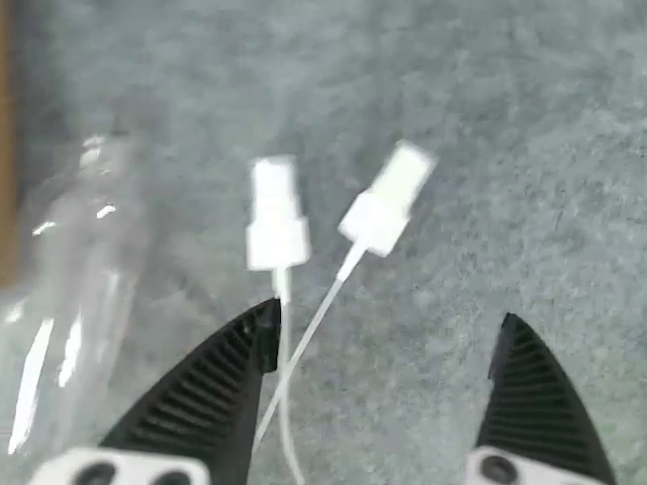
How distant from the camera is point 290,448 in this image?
214 millimetres

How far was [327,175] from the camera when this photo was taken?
19.2cm

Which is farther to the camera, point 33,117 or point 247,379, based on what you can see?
point 33,117

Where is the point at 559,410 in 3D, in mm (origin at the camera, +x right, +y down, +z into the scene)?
(44, 32, 88)

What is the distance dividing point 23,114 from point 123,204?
5.2 cm

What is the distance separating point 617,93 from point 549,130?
32 millimetres

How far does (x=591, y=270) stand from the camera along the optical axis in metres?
0.206

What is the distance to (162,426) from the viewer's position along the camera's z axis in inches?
3.28

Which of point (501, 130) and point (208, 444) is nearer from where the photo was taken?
point (208, 444)

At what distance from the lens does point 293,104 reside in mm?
186

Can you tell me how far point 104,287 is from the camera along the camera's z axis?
0.195m

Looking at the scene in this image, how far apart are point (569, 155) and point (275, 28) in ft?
0.439

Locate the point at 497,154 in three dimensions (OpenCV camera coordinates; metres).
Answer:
(0.070, -0.038, 0.194)

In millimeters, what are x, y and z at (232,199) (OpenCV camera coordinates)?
(-42, -19, 192)

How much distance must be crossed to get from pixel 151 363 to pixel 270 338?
4.28 inches

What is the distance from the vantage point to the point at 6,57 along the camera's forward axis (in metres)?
0.177

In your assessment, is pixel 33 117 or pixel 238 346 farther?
pixel 33 117

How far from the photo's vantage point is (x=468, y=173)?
0.195m

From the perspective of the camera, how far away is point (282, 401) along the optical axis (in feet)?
0.688

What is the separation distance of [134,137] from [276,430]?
5.64 inches
